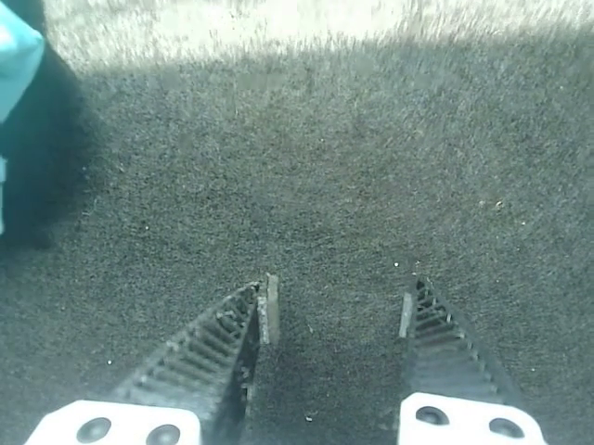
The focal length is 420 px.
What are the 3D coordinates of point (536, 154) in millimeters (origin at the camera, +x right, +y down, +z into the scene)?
(77, -23, 141)

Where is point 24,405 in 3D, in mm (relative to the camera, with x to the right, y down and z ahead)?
(-108, 70, 159)

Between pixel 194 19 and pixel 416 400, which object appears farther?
pixel 194 19

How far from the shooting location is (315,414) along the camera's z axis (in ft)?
0.53

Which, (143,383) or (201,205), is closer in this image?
(143,383)

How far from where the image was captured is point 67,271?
0.15 metres

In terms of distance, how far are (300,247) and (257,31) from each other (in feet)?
0.24

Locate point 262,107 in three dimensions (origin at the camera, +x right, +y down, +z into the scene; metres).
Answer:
(-0.015, -0.038, 0.138)

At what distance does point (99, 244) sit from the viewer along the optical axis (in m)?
0.15

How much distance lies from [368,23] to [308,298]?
0.09 metres

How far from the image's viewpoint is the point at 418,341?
0.10 m

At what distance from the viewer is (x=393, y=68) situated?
0.14 m

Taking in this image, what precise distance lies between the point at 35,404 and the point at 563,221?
20.5 cm

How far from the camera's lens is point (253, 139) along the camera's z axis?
14.0 cm

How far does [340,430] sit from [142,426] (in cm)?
10.9

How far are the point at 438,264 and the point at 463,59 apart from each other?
0.07 meters

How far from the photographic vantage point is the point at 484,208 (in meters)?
0.14

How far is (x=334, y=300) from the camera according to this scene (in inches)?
5.99

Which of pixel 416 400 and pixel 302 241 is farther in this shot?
pixel 302 241

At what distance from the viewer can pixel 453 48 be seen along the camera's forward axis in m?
0.14

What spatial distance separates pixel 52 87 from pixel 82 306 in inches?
3.01
